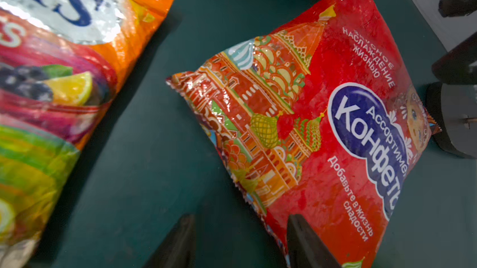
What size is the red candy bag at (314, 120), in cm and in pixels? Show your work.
Real span ≈ 18.4 cm
Endpoints: (267, 35), (381, 240)
Span in pixels = sqrt((381 - 267)^2 + (240 - 35)^2) = 235 px
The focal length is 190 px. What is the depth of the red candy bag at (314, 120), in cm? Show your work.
Depth = focal length * real span / span in pixels = 190 * 18.4 / 235 = 14.9 cm
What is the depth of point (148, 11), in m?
0.122
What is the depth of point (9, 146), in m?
0.077
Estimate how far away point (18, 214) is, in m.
0.079
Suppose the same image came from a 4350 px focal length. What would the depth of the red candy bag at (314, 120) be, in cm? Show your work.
Depth = focal length * real span / span in pixels = 4350 * 18.4 / 235 = 340.6 cm
